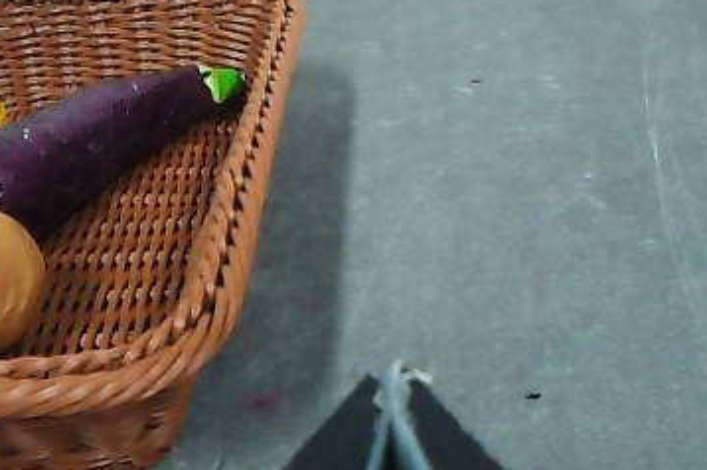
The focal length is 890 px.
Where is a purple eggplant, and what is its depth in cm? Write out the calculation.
Position in the image: (50, 160)
Edges: (61, 100), (117, 176)
Size in the image = √((117 − 61)² + (176 − 100)²) = 94 px
Actual size ≈ 3.7 cm
Depth = focal length × actual size ÷ size in the image = 890 × 3.7 ÷ 94 = 35.0 cm
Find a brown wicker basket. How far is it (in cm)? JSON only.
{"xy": [151, 265], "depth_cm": 33.8}
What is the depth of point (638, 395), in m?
0.293
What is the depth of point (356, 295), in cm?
34.0
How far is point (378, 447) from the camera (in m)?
0.103
